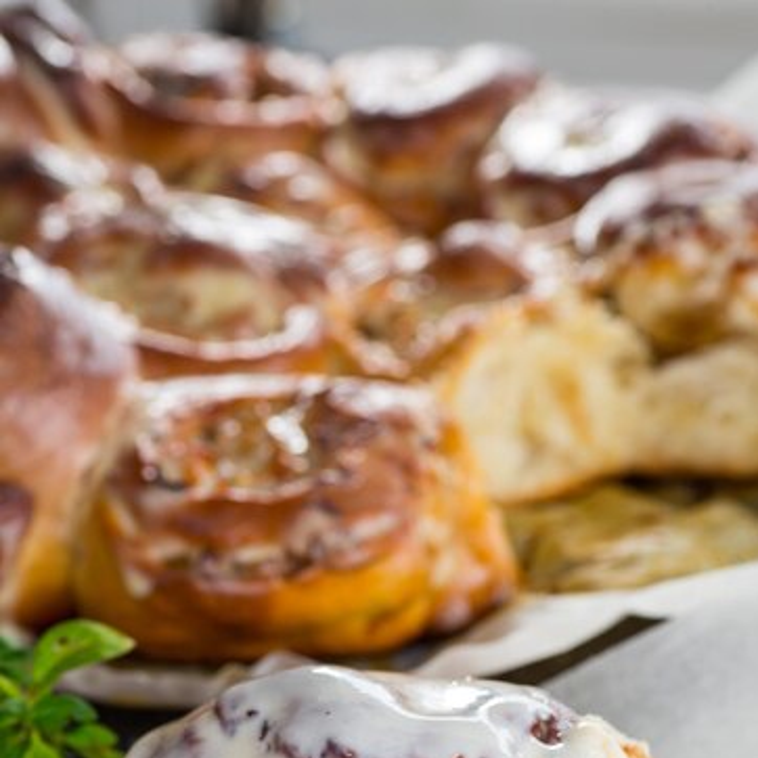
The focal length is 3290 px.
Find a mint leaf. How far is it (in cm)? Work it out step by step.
Pixel: (74, 650)
Opposite edges: (32, 666), (122, 633)
Apparent size = √((122 − 32)² + (666 − 633)²) = 96 px
Physical size ≈ 1.7 cm
Depth = focal length × physical size ÷ apparent size = 3290 × 1.7 ÷ 96 = 58.3 cm
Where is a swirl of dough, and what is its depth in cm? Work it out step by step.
Pixel: (285, 520)
Opposite edges: (84, 524), (495, 520)
Apparent size = √((495 − 84)² + (524 − 520)²) = 411 px
Physical size ≈ 7.8 cm
Depth = focal length × physical size ÷ apparent size = 3290 × 7.8 ÷ 411 = 62.4 cm
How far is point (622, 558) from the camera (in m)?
0.68
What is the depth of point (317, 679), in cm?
52.4
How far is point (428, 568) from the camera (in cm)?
63.3
